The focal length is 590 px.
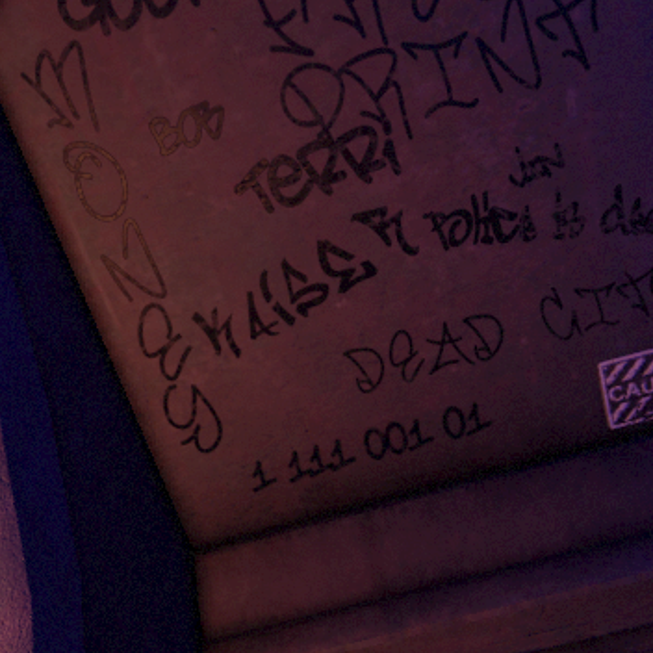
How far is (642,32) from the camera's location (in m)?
3.70

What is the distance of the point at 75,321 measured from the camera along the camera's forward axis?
4.20 m

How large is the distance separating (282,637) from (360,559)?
0.81 m

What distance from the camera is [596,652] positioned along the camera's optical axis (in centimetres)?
521

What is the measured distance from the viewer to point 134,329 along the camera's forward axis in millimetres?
4510

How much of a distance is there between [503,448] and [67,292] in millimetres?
3540

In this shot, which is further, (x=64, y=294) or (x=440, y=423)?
(x=440, y=423)

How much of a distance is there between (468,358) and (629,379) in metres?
1.27

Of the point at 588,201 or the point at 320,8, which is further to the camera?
the point at 588,201

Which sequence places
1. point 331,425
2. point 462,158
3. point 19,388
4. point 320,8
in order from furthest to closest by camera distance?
point 331,425 > point 462,158 > point 320,8 > point 19,388

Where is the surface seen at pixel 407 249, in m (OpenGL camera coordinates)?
(0.59, 0.59, -4.29)

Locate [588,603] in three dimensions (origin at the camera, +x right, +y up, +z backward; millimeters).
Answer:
(1874, -1922, -4636)

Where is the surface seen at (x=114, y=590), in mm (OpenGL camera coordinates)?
(-1328, -1599, -3992)

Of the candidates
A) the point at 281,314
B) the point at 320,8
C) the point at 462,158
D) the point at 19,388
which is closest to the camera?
the point at 19,388

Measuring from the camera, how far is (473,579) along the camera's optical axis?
4.86m

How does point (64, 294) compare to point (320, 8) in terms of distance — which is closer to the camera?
point (320, 8)

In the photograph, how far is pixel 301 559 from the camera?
5146 millimetres

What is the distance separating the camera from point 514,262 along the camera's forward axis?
4337 mm

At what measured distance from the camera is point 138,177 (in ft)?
13.3

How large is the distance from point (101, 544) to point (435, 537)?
2.51 m

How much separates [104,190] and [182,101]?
0.85 m

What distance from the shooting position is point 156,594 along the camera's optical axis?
4531 millimetres

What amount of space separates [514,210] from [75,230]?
316cm
